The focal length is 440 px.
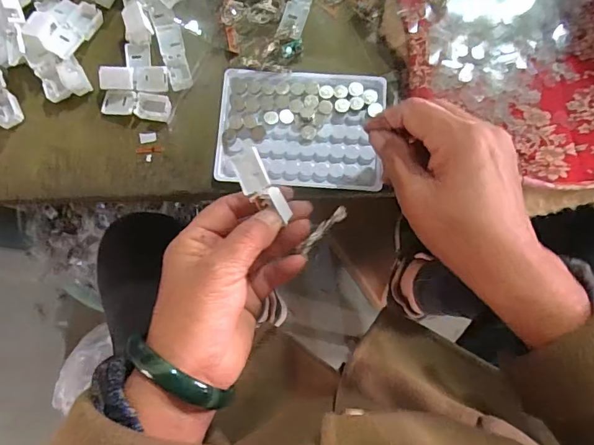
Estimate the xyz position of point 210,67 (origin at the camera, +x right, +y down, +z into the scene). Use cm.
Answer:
(-7.1, -12.7, 36.3)

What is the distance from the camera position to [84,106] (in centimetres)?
35.8

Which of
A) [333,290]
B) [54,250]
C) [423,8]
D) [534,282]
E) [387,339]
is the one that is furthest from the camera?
[333,290]

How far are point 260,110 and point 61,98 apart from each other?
0.157m

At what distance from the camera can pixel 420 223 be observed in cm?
26.3

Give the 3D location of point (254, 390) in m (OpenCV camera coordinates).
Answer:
(-0.042, 0.169, 0.445)

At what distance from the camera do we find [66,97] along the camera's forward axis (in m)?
0.353

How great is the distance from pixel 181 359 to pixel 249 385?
22.3 centimetres

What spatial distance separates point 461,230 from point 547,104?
0.539 feet

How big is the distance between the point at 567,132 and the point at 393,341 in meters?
0.239

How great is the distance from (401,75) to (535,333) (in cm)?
21.7

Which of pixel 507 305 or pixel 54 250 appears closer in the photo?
pixel 507 305

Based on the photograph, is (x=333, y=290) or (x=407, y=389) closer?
(x=407, y=389)

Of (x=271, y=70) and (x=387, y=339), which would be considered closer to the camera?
(x=271, y=70)

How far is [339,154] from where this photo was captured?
0.347 meters

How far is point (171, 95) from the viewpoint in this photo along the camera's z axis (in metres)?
0.354

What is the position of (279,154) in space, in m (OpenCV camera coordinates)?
(-0.014, -0.053, 0.347)

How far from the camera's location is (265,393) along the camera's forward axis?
44.7 centimetres

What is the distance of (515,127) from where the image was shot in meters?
0.334

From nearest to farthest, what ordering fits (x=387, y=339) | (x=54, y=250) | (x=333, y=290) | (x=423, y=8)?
(x=423, y=8)
(x=387, y=339)
(x=54, y=250)
(x=333, y=290)

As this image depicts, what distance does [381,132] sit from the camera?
11.46 inches

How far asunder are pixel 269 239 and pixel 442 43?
0.684 feet

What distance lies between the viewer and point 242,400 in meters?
0.438
